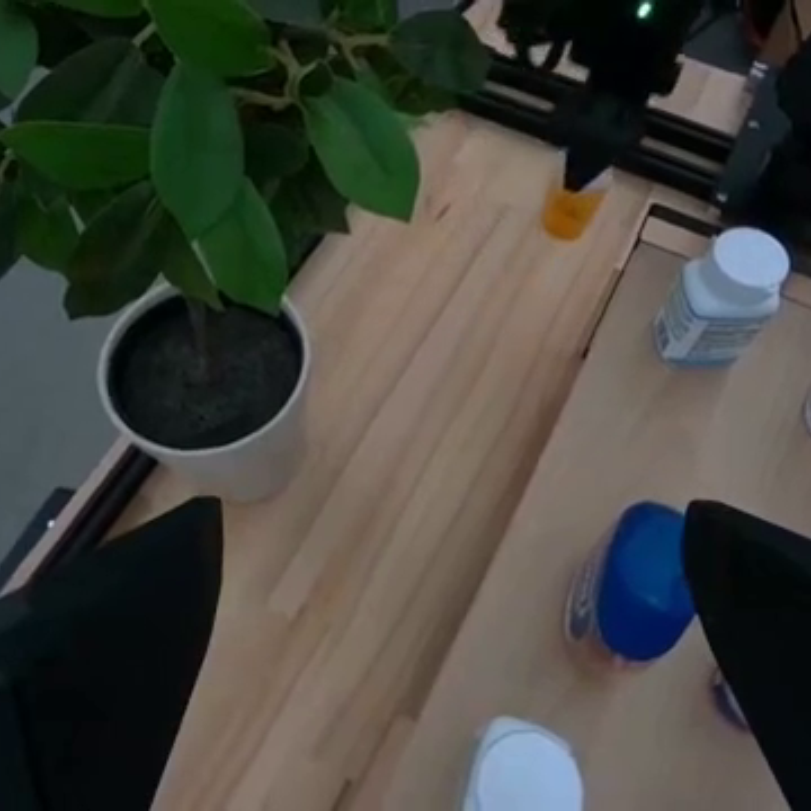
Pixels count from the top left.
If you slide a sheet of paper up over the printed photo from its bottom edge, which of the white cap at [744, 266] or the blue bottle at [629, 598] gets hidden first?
the blue bottle

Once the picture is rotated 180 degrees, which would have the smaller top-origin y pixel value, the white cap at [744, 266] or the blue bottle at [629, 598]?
the blue bottle

